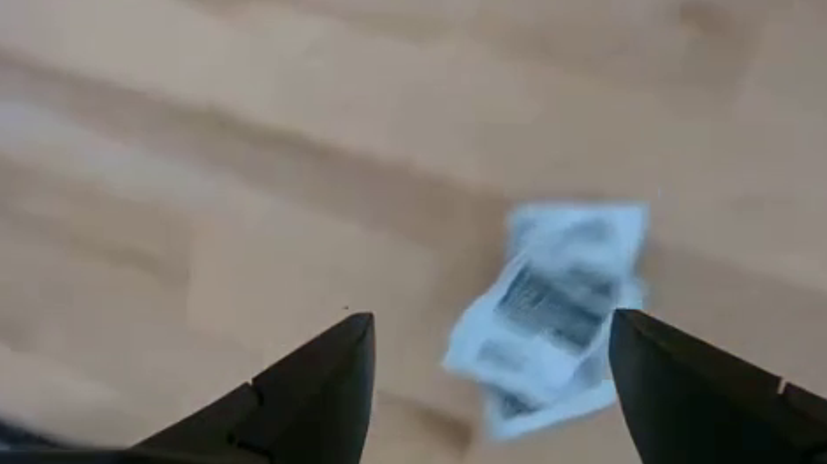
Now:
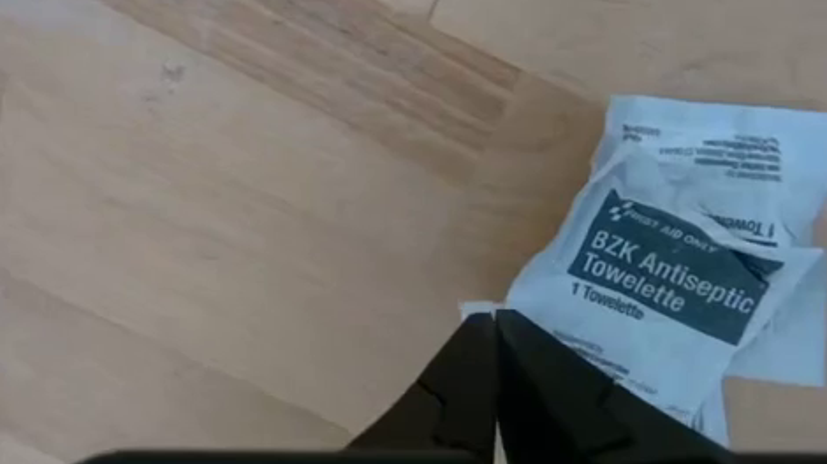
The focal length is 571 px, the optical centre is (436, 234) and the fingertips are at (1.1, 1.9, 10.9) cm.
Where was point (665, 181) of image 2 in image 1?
[552, 255]
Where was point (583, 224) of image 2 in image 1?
[507, 282]
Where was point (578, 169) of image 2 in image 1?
[498, 235]
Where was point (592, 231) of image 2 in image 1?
[512, 285]
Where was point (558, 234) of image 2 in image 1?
[493, 286]
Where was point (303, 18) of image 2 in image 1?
[345, 173]
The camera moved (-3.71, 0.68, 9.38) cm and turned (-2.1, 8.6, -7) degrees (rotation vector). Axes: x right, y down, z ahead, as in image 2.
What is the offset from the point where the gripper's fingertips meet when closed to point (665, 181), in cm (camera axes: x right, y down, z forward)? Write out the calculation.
Match in image 1: (552, 255)
Lens distortion: small
Corrected for the turn = (552, 255) rotated by (2.1, -8.6, 7) degrees = (463, 242)
Parallax in x = 463 - 665 = -202 px
Pixels from centre = 463 - 436 = 27 px
Depth = (focal length * move right - pixels from centre * move ahead) / parallax = (571 * (-3.71) - 27 * 9.38) / (-202) = (-2118.41 - 253.26) / (-202) = -2371.67 / (-202) = 11.7 cm
Right of the camera = (x - centre x) * depth / focal length = (665 - 436) * 11.7 / 571 = 4.7 cm
Down from the camera = (y - centre y) * depth / focal length = (181 - 234) * 11.7 / 571 = -1.1 cm
Offset = (right, down, depth) - fingertips = (4.7, -1.1, 11.7) - (1.1, 1.9, 10.9) = (3.6, -3.0, 0.8) cm
Between the fingers? no
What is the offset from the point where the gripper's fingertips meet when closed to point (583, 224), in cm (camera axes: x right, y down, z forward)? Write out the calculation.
Match in image 1: (507, 282)
Lens distortion: small
Corrected for the turn = (507, 282) rotated by (2.1, -8.6, 7) degrees = (416, 264)
Parallax in x = 416 - 583 = -167 px
Pixels from centre = 416 - 436 = -20 px
Depth = (focal length * move right - pixels from centre * move ahead) / parallax = (571 * (-3.71) - (-20) * 9.38) / (-167) = (-2118.41 - (-187.6)) / (-167) = -1930.81 / (-167) = 11.6 cm
Right of the camera = (x - centre x) * depth / focal length = (583 - 436) * 11.6 / 571 = 3.0 cm
Down from the camera = (y - centre y) * depth / focal length = (224 - 234) * 11.6 / 571 = -0.2 cm
Offset = (right, down, depth) - fingertips = (3.0, -0.2, 11.6) - (1.1, 1.9, 10.9) = (1.9, -2.1, 0.7) cm
Between the fingers? maybe
